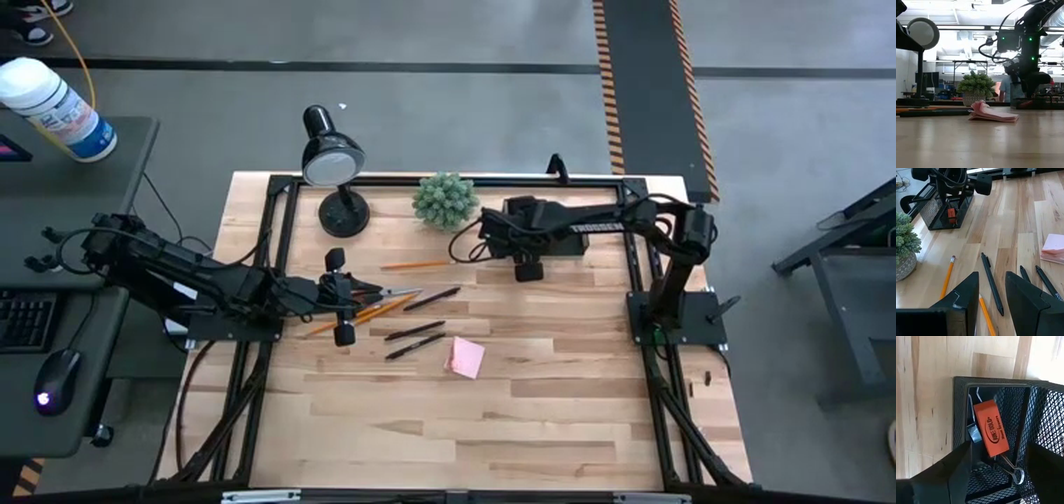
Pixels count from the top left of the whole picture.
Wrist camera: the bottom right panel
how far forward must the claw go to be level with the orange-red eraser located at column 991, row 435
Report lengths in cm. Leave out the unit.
3.2
